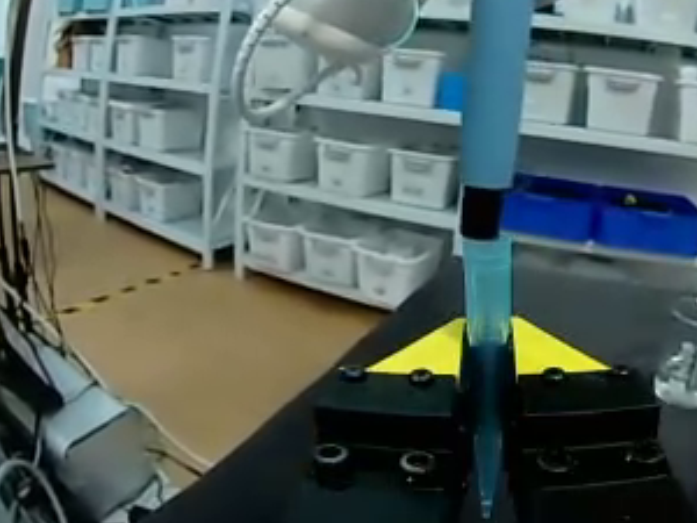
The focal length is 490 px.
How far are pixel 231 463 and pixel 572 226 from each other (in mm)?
1648

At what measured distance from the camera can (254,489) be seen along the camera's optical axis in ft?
0.893

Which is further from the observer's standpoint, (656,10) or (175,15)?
(175,15)

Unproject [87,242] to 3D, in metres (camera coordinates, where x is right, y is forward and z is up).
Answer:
(-1.616, 2.707, 0.011)

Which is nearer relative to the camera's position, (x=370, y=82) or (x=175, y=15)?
(x=370, y=82)

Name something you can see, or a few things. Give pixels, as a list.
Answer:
- test tube (482, 454)

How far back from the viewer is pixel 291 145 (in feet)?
7.268

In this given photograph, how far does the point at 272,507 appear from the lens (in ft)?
0.850

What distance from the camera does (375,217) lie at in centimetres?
250.3

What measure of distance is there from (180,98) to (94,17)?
966 mm

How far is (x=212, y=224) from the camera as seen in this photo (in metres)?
2.664

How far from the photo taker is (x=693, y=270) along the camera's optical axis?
70.98 inches

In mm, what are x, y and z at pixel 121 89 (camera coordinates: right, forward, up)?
(-1694, 3114, 1077)

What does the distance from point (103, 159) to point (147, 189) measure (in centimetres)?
54.1

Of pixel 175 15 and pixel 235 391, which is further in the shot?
pixel 175 15

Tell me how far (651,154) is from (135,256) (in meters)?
2.770

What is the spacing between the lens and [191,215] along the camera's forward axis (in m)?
3.011

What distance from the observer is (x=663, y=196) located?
1883 millimetres
